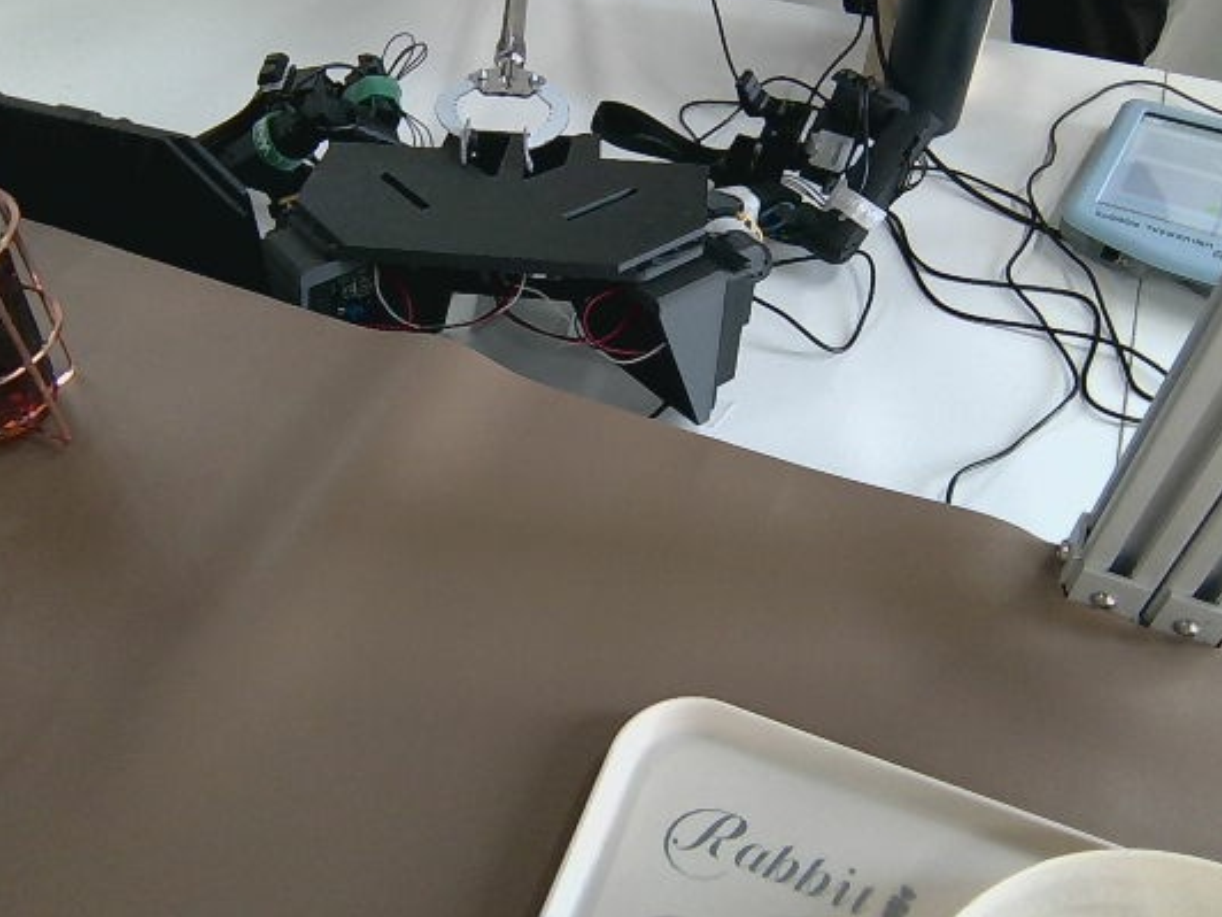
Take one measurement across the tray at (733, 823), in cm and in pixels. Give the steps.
Actual span ~ 18.4 cm
Opposite edges: (582, 818), (1103, 847)
Span in pixels = sqrt((1103 - 582)**2 + (847 - 818)**2) = 522 px
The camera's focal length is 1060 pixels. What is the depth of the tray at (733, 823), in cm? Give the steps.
Distance from the camera = focal length * actual span / span in pixels = 1060 * 18.4 / 522 = 37.4 cm
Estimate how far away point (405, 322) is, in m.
0.688
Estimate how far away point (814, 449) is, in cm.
65.9
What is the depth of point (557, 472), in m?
0.510
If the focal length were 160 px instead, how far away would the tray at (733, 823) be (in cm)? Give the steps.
Distance from the camera = focal length * actual span / span in pixels = 160 * 18.4 / 522 = 5.6 cm
